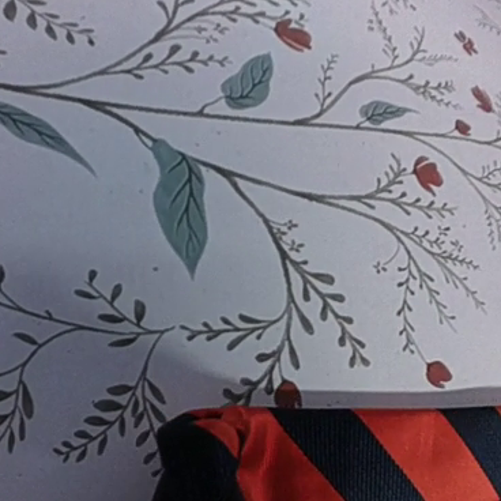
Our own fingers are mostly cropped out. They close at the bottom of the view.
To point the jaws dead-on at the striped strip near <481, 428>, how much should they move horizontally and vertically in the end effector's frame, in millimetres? 96 mm to the right, 22 mm down.
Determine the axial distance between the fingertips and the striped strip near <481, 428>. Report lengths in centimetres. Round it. 3 cm.
